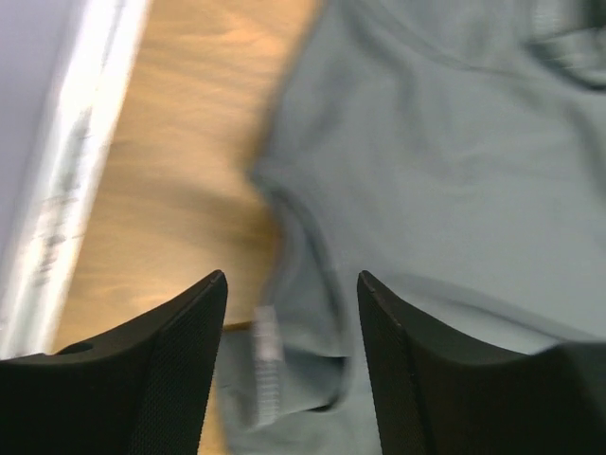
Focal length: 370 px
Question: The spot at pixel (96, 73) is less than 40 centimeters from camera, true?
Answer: Yes.

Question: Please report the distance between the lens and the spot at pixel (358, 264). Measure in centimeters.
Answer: Roughly 23.1 centimeters.

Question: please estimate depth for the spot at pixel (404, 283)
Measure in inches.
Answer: 9.4 inches, roughly.

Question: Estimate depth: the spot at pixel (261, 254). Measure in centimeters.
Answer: Depth: 22.3 centimeters.

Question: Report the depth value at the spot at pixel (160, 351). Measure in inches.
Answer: Approximately 3.2 inches.

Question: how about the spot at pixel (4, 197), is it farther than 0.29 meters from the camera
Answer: No.

